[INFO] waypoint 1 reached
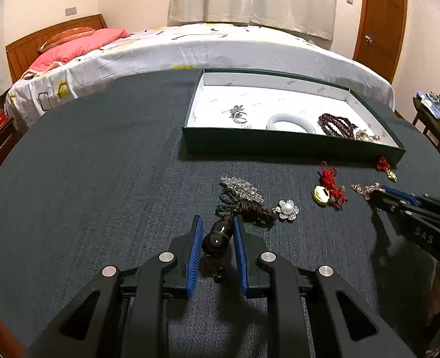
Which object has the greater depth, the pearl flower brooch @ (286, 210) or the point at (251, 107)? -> The point at (251, 107) is deeper.
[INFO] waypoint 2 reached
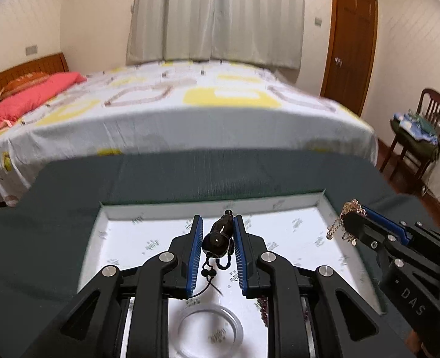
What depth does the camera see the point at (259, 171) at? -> Roughly 14.4 in from the viewpoint.
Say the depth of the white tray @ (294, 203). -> That's 10.3 in.
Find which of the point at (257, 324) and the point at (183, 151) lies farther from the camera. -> The point at (183, 151) is the more distant one.
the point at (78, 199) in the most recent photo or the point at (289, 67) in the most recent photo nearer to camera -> The point at (78, 199) in the most recent photo.
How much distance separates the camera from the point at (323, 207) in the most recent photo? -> It's roughly 10.1 in from the lens.
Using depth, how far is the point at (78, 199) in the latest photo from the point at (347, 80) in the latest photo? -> Best guess: 100.8 in.
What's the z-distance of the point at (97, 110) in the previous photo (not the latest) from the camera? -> Looks like 11.3 in.
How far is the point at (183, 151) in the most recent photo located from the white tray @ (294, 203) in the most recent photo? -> About 10.5 in, straight-line.
